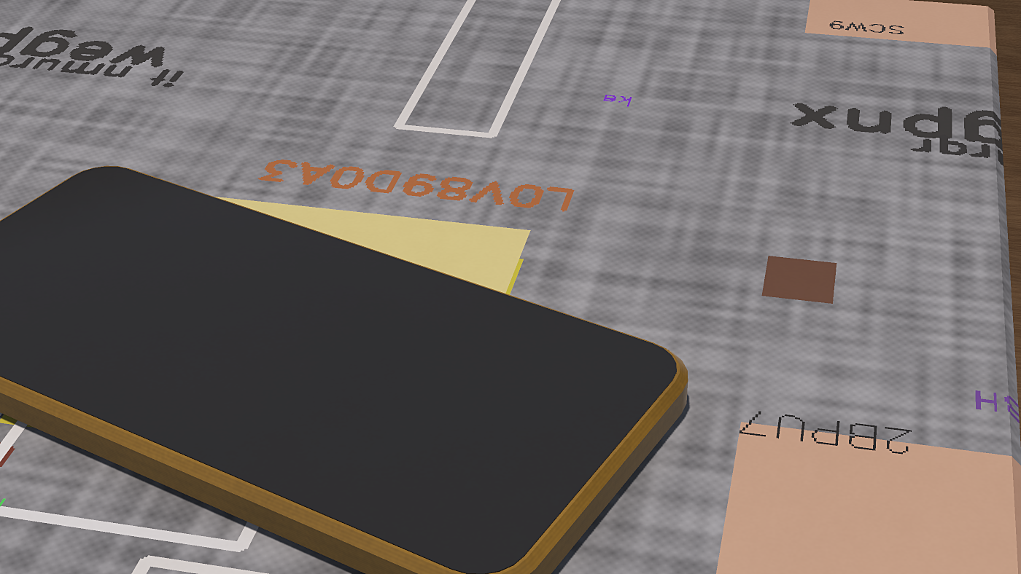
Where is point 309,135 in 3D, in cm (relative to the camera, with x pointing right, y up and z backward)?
(-4.6, 3.5, -36.5)

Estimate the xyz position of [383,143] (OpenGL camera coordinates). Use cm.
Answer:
(-2.9, 3.2, -36.1)

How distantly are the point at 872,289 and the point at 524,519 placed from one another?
0.100 meters

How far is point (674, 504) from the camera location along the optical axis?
261mm

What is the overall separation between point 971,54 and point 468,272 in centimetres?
15.4

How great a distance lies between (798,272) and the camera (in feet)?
1.038

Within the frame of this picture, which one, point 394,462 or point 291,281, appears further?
point 291,281

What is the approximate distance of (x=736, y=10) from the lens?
1.370ft

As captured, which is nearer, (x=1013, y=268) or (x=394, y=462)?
(x=394, y=462)

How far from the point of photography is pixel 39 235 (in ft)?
1.037

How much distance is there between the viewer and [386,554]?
24.2 centimetres

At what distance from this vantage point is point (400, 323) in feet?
0.950

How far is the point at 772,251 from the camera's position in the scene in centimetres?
32.2

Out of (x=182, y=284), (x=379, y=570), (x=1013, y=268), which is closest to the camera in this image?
(x=379, y=570)

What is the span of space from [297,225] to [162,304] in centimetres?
3.5

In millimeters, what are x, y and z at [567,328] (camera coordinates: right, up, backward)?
(10, -8, -287)

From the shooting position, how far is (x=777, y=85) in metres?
0.382

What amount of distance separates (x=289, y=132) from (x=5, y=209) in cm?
6.5

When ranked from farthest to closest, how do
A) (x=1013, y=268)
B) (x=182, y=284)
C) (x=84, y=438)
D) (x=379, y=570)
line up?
(x=1013, y=268) > (x=182, y=284) > (x=84, y=438) > (x=379, y=570)

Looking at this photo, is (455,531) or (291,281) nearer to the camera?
(455,531)

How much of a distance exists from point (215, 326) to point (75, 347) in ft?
0.081

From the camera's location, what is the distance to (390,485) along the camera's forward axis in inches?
9.97
